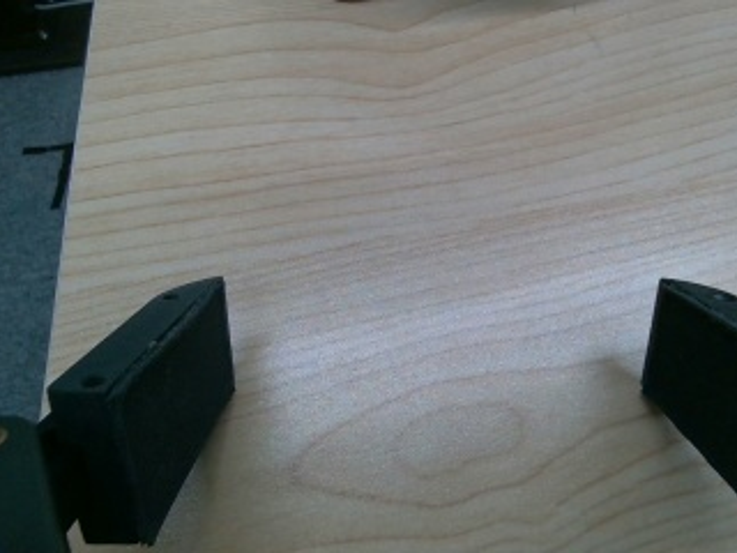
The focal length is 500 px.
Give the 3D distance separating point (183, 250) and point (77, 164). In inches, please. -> roughly 1.6 in
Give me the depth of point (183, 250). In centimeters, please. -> roughly 11.8 cm
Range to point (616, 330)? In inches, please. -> roughly 4.1 in
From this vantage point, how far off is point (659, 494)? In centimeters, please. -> roughly 8.8 cm
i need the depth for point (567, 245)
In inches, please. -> roughly 4.5 in
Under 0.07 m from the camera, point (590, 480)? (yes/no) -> no
